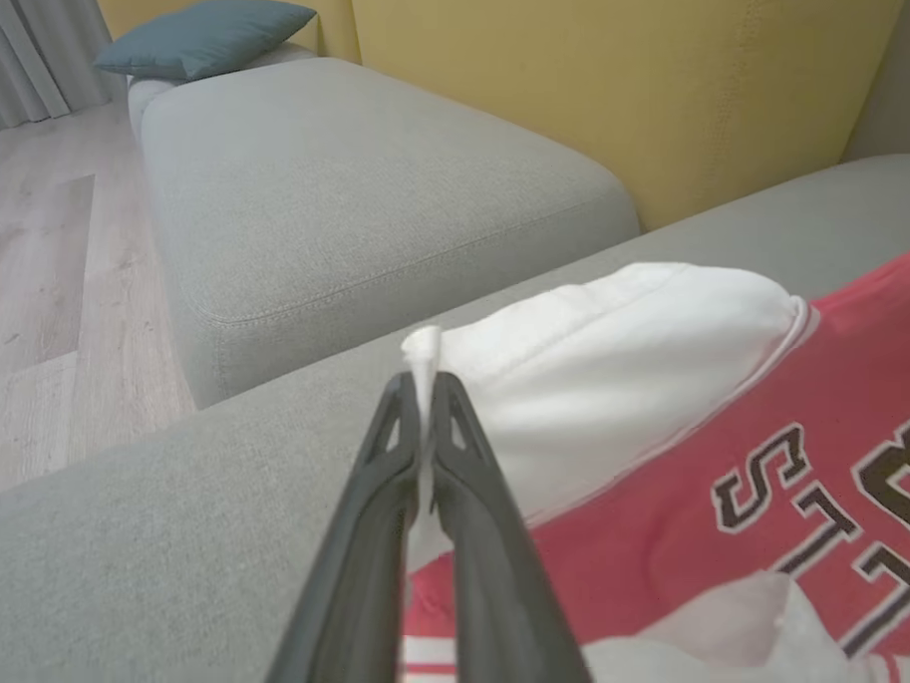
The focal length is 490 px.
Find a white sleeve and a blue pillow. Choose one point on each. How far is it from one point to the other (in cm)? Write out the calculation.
White sleeve: pixel (612, 364), depth ≈ 12.4 cm
Blue pillow: pixel (203, 35), depth ≈ 126.8 cm
Offset in the image plane ≈ 104.1 cm
Depth offset = 126.8 - 12.4 = 114.4 cm
Total distance = √(offset in the image plane² + depth offset²) = √(104.1² + 114.4²) = 154.7 cm
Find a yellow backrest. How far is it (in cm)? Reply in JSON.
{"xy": [582, 65], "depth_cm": 65.4}
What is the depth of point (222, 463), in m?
0.283
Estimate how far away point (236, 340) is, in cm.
45.7
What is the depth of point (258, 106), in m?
0.909
